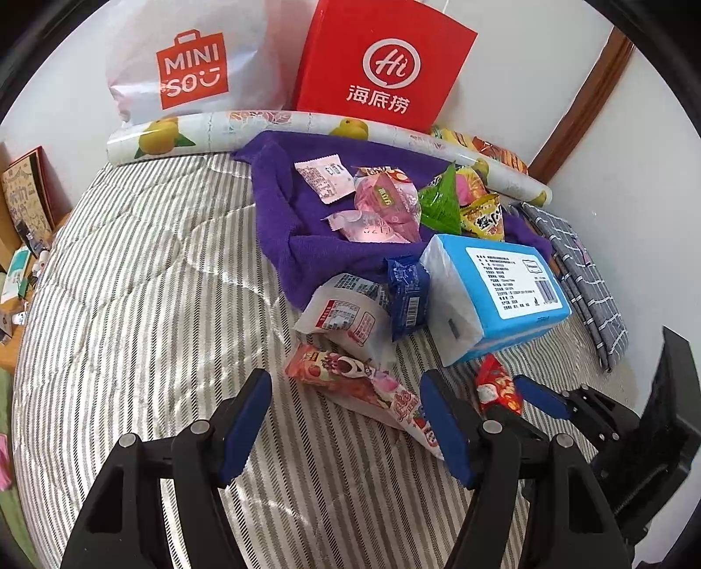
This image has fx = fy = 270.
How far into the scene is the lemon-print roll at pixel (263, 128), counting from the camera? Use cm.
26.1
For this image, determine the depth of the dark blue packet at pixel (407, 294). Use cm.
17.7
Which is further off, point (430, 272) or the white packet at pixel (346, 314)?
point (430, 272)
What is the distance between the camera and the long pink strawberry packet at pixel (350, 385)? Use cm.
15.0
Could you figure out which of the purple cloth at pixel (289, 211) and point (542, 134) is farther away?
point (542, 134)
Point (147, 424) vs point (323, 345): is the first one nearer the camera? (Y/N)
Y
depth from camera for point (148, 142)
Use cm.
21.4
